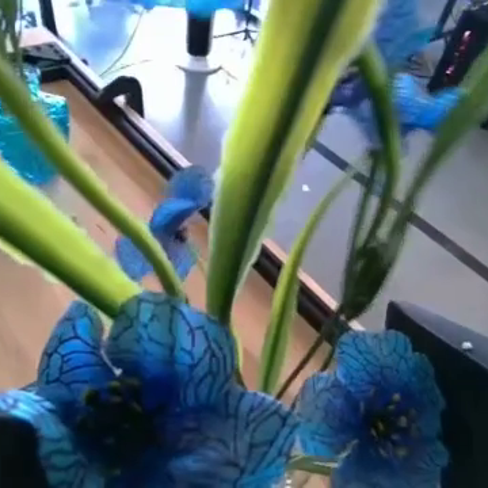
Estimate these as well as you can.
vertical error from the gripper axis to the dark-headed flower at pixel column 370, row 405, wrist view: down by 0.4 centimeters
lateral correction for the dark-headed flower at pixel column 370, row 405: right
